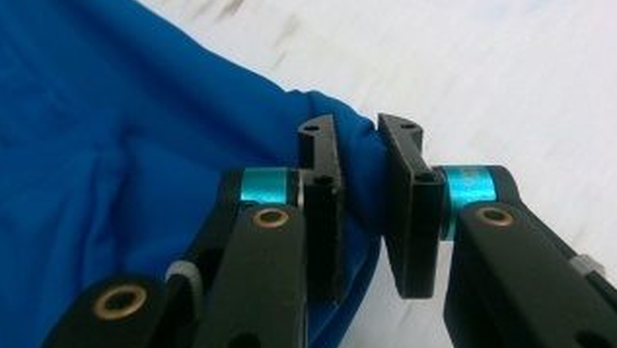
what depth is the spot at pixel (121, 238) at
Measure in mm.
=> About 135 millimeters.
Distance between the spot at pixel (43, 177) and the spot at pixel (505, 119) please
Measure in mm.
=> About 167 millimeters.
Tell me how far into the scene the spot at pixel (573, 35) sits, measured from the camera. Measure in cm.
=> About 17.4 centimeters.
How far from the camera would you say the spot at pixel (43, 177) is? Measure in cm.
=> About 14.7 centimeters.
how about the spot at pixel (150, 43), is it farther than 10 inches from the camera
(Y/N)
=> N.
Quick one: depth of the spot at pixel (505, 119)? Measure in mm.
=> About 157 millimeters.
